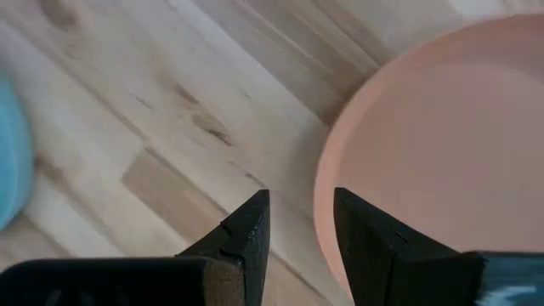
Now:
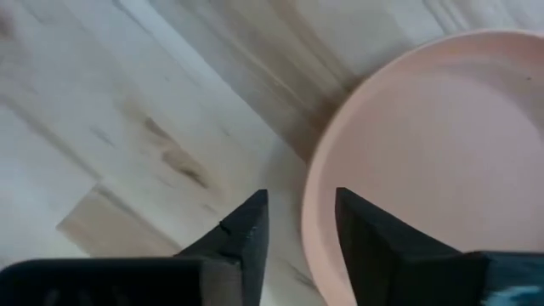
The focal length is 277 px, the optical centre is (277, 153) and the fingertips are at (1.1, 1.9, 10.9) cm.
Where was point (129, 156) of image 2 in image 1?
[167, 119]
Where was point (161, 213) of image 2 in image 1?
[196, 169]
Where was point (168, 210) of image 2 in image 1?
[201, 166]
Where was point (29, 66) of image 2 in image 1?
[87, 46]
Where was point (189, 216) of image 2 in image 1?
[218, 171]
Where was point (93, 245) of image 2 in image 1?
[148, 197]
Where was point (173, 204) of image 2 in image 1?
[205, 161]
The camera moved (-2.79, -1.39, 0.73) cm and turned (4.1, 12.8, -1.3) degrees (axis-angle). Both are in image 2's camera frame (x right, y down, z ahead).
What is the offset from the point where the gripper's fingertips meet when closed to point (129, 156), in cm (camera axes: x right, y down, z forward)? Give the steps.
In image 1: (167, 119)
Lens distortion: small
With the camera's turn undone = (167, 119) rotated by (-4.1, -12.8, 1.3) degrees = (89, 133)
Disparity in x = 89 - 129 = -40 px
Pixels from centre = 89 - 277 = -188 px
Depth = (focal length * move right - pixels from centre * move ahead) / disparity = (277 * (-2.79) - (-188) * 0.73) / (-40) = (-772.83 - (-137.24)) / (-40) = -635.59 / (-40) = 15.9 cm
Right of the camera = (x - centre x) * depth / focal length = (129 - 277) * 15.9 / 277 = -8.5 cm
Down from the camera = (y - centre y) * depth / focal length = (156 - 153) * 15.9 / 277 = 0.2 cm
From the fingertips = (right, down, depth) - fingertips = (-8.5, 0.2, 15.9) - (1.1, 1.9, 10.9) = (-9.6, -1.7, 5.0) cm
Would closing now pinch that exact spot? no
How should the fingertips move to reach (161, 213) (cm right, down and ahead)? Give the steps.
In image 1: (196, 169)
Lens distortion: small
With the camera's turn undone = (196, 169) rotated by (-4.1, -12.8, 1.3) degrees = (121, 189)
Disparity in x = 121 - 161 = -40 px
Pixels from centre = 121 - 277 = -156 px
Depth = (focal length * move right - pixels from centre * move ahead) / disparity = (277 * (-2.79) - (-156) * 0.73) / (-40) = (-772.83 - (-113.88)) / (-40) = -658.95 / (-40) = 16.5 cm
Right of the camera = (x - centre x) * depth / focal length = (161 - 277) * 16.5 / 277 = -6.9 cm
Down from the camera = (y - centre y) * depth / focal length = (213 - 153) * 16.5 / 277 = 3.6 cm
From the fingertips = (right, down, depth) - fingertips = (-6.9, 3.6, 16.5) - (1.1, 1.9, 10.9) = (-8.0, 1.7, 5.6) cm
Would closing now pinch that exact spot? no
